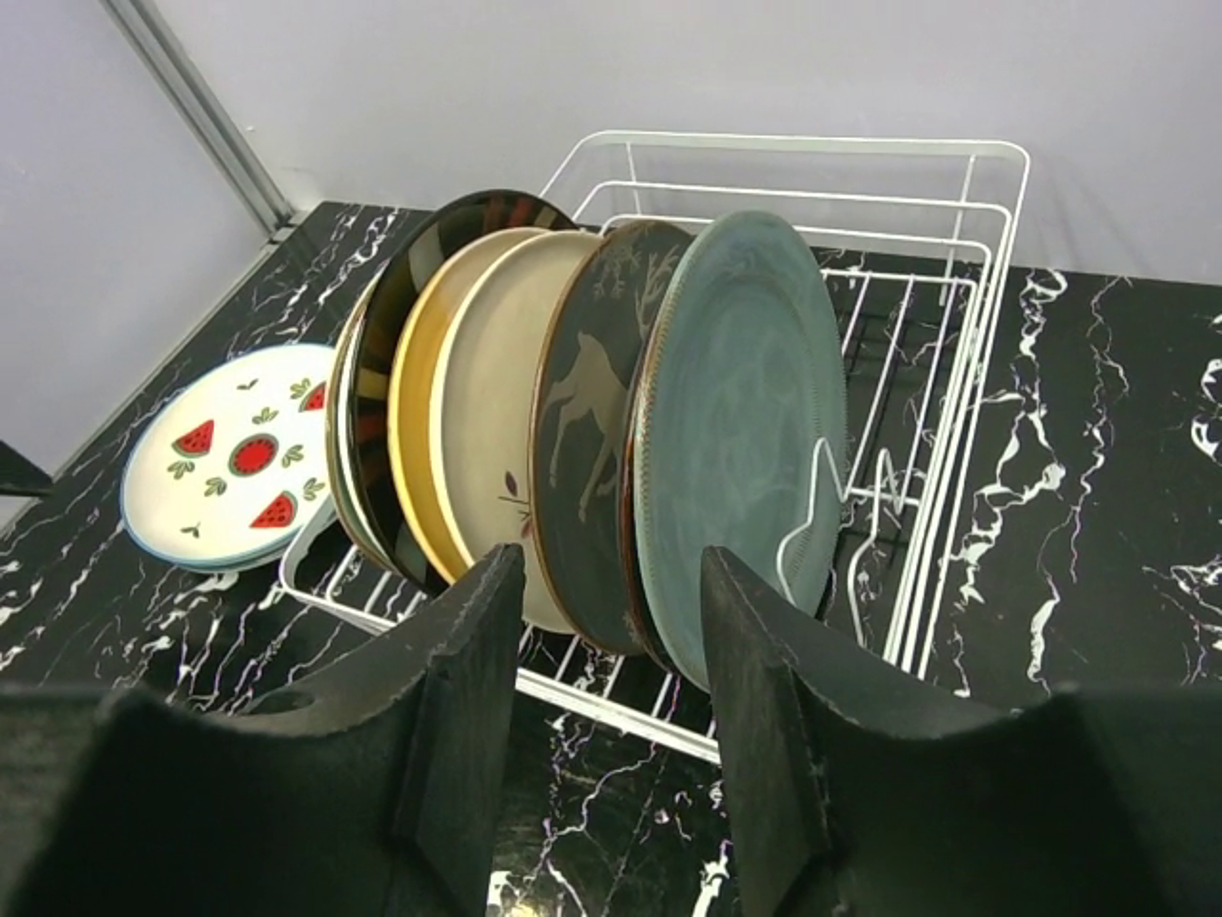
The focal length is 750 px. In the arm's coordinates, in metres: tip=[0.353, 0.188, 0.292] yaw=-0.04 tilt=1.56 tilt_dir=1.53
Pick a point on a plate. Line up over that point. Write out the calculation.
Plate: at (613, 297)
Where the gripper would land: (745, 866)
Offset right in the image ≈ -0.020 m
Offset up in the image ≈ 0.200 m
Image right, in the arm's axes = (cos(yaw), sin(yaw)) = (cos(-0.04), sin(-0.04)) = (0.999, -0.040)
Image up, in the arm's axes = (-sin(yaw), cos(yaw)) = (0.040, 0.999)
Move = offset right * image right + offset up * image up = -0.020 * (0.999, -0.040) + 0.200 * (0.040, 0.999) = (-0.012, 0.201) m
Goal = tip + move = (0.353, 0.188) + (-0.012, 0.201) = (0.341, 0.389) m
Distance to move = sqrt((-0.012)^2 + 0.201^2) = 0.201 m
Lined up before moving (within 0.02 m)? 0.201 >= 0.02, so no
